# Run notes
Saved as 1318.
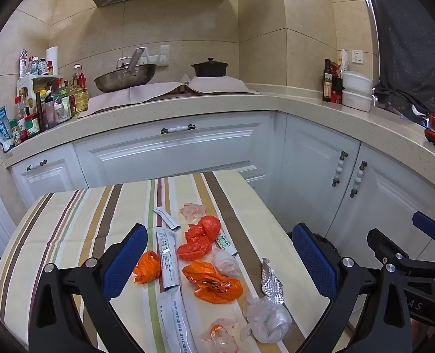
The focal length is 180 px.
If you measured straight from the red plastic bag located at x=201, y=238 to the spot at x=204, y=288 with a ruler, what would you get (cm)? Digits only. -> 8.9
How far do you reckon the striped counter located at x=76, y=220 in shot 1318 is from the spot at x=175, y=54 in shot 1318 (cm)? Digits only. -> 104.3
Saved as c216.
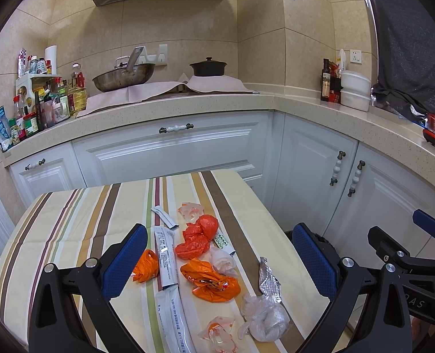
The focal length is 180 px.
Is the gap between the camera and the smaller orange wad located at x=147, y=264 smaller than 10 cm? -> no
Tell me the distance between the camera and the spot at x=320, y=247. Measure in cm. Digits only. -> 7.6
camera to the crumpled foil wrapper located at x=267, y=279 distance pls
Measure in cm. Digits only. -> 22.4
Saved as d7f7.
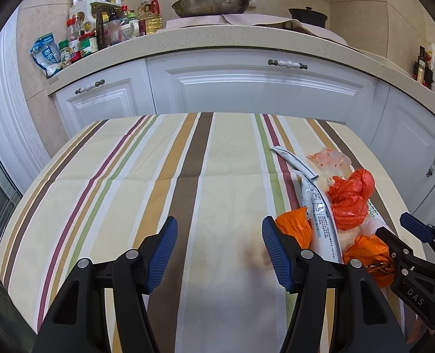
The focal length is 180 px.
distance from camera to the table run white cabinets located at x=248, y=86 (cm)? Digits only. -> 45.3
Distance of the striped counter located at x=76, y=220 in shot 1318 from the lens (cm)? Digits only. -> 34.3
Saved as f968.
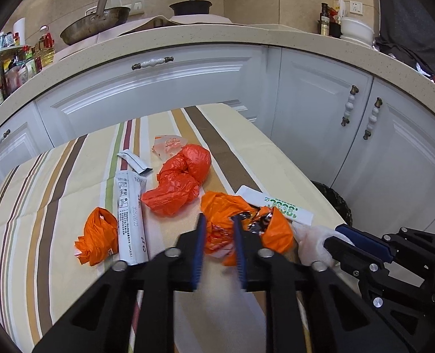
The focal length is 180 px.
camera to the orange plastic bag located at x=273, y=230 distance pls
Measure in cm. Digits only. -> 12.4
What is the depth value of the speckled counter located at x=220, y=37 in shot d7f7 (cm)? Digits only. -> 34.1
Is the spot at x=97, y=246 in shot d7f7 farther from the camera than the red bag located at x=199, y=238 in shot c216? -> no
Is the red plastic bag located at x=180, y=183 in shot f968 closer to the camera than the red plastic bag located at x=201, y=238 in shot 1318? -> yes
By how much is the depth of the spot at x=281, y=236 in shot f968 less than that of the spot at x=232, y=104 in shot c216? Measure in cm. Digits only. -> 47.7
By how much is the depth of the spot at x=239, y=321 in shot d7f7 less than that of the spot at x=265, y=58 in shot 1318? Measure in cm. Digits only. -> 68.3
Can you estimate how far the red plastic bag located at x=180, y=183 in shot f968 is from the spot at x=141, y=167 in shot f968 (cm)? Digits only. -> 8.7
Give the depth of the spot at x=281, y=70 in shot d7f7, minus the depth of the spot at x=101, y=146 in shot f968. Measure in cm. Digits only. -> 12.3
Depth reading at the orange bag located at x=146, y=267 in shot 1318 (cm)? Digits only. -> 22.4
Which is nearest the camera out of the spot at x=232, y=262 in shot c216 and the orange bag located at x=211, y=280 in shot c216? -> orange bag located at x=211, y=280 in shot c216
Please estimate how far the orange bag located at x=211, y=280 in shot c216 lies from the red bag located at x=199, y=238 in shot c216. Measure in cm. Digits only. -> 8.9
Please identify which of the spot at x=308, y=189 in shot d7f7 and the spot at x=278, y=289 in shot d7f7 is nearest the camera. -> spot at x=278, y=289 in shot d7f7
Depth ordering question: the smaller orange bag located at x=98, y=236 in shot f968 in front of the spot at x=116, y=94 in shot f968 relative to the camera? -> yes
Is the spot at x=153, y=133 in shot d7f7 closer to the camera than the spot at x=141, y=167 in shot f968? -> no
